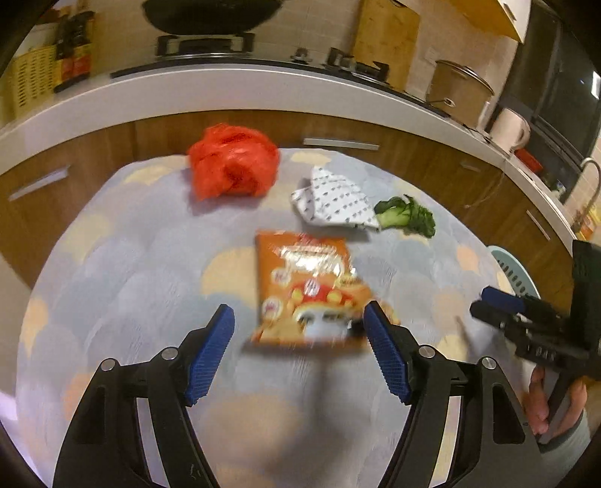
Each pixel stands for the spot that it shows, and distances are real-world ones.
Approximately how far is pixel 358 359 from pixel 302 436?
6.3cm

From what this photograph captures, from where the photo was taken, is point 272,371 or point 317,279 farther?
point 317,279

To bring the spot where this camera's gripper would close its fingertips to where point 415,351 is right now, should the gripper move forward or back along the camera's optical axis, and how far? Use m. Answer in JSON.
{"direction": "back", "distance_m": 0.056}

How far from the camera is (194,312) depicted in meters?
0.13

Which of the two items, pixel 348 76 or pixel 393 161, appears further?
pixel 393 161

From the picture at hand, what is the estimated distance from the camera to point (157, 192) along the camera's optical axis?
0.591 feet

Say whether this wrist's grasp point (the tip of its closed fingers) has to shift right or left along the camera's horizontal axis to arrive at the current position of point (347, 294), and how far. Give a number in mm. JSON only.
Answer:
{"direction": "right", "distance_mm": 33}

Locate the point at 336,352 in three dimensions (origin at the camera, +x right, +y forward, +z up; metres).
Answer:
(0.023, 0.138, -0.067)

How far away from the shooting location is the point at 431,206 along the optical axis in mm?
297

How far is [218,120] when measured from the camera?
0.23m

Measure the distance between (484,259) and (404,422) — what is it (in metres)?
0.27

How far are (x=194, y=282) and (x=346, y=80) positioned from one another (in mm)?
365

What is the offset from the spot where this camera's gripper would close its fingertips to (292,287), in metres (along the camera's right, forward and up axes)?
(-0.005, 0.022, 0.009)

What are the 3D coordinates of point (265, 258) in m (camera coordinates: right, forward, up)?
(-0.025, 0.162, -0.007)

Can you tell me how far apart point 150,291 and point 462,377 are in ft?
0.58

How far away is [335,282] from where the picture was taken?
165 millimetres

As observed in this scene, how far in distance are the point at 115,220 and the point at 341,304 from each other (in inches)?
7.71

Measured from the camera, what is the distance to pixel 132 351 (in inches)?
4.01

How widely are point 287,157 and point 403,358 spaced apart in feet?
0.84

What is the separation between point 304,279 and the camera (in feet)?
0.52

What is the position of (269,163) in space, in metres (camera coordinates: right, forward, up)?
(-0.026, 0.187, 0.073)

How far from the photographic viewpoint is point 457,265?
0.749ft

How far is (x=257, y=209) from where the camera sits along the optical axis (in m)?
0.20

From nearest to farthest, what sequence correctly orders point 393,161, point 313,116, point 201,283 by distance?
point 201,283
point 313,116
point 393,161

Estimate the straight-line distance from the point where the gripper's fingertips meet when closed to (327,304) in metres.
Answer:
0.03

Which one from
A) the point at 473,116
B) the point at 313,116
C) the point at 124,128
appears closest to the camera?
the point at 124,128

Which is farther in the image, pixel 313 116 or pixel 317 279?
pixel 313 116
